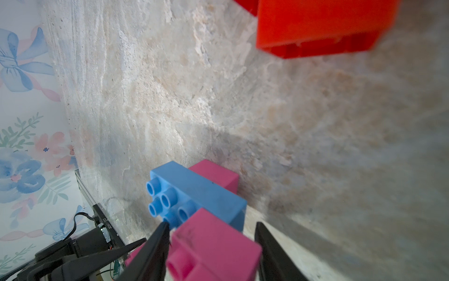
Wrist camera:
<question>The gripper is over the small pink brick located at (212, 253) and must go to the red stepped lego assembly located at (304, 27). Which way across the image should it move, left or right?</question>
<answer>Right.</answer>
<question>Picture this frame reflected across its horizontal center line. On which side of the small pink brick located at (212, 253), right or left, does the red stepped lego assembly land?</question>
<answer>Right.</answer>
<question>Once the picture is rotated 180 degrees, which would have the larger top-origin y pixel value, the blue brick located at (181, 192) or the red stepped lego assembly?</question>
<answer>The red stepped lego assembly.</answer>
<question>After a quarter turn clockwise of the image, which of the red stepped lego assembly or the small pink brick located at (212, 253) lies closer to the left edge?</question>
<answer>The small pink brick.</answer>
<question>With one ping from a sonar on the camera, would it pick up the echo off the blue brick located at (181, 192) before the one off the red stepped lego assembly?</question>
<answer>No.</answer>
